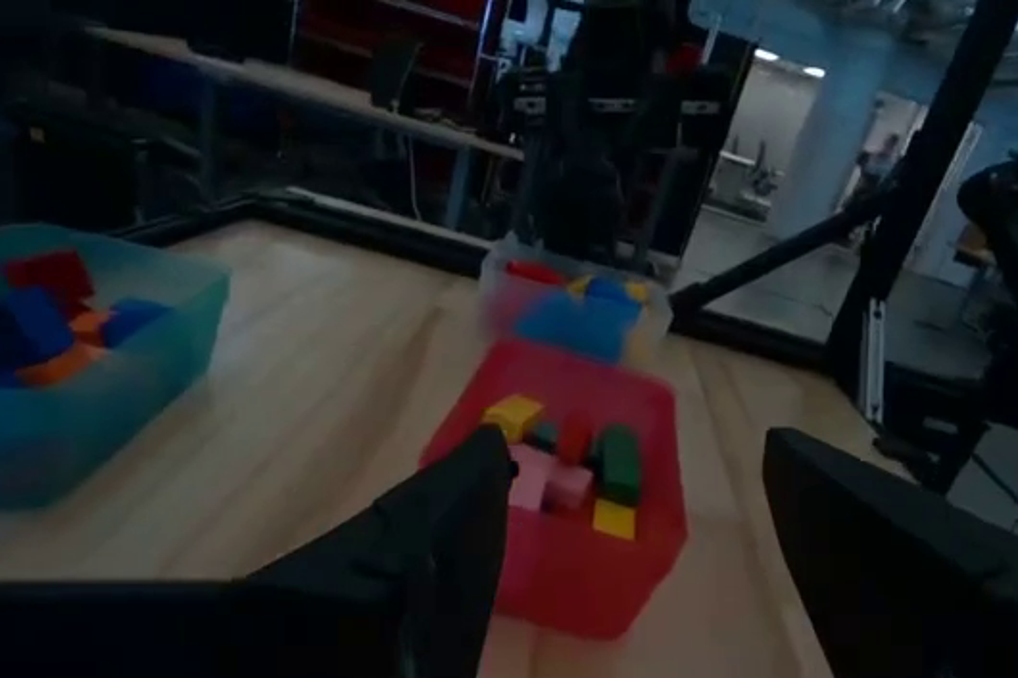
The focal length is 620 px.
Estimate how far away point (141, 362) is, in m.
0.315
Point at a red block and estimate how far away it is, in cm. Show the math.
Location: (573, 448)
Edge pixels: (570, 464), (580, 411)
Span in the image = sqrt((580 - 570)**2 + (464 - 411)**2) = 54 px
Physical span ~ 3.4 cm
Distance from the camera = focal length * physical span / span in the image = 620 * 3.4 / 54 = 39.0 cm
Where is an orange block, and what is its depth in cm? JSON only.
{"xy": [91, 319], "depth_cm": 36.1}
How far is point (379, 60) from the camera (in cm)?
335.0
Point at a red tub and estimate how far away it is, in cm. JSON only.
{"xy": [581, 575], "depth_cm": 28.0}
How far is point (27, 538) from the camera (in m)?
0.262
